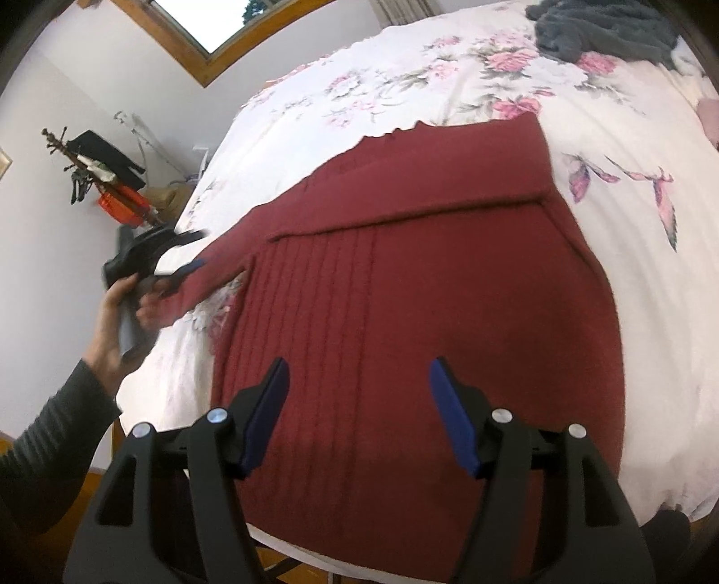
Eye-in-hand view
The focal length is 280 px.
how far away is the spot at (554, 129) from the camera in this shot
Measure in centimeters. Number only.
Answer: 25.2
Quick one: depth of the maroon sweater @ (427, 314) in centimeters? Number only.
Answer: 24.7
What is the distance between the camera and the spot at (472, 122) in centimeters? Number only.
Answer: 34.9
